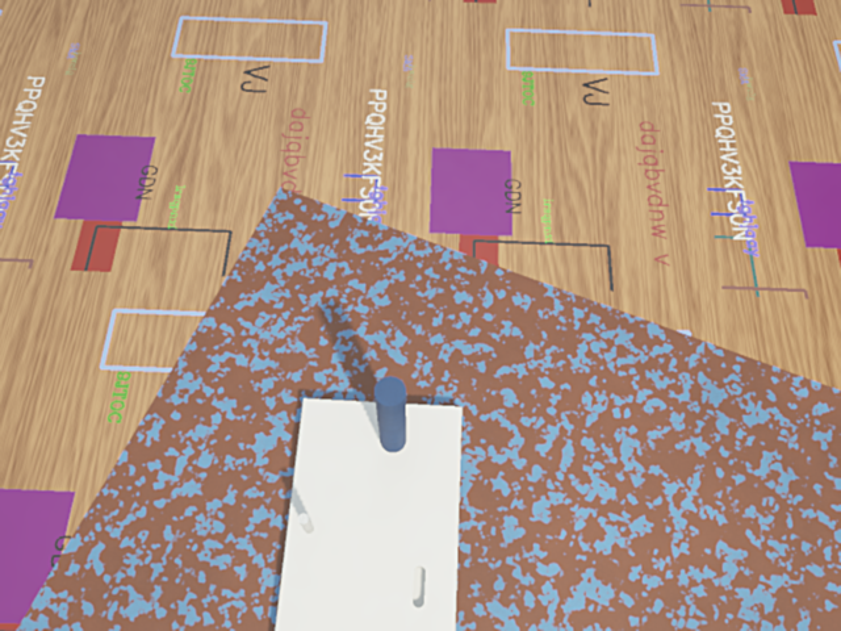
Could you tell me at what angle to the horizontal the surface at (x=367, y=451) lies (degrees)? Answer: 0 degrees
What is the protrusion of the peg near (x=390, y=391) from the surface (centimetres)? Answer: 6 centimetres
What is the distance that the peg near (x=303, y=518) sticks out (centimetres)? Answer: 2 centimetres
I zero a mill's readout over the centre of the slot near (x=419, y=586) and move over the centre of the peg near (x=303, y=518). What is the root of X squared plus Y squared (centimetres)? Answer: 5 centimetres
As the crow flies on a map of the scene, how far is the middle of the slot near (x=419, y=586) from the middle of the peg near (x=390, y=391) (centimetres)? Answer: 6 centimetres
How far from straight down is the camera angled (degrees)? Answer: 26 degrees
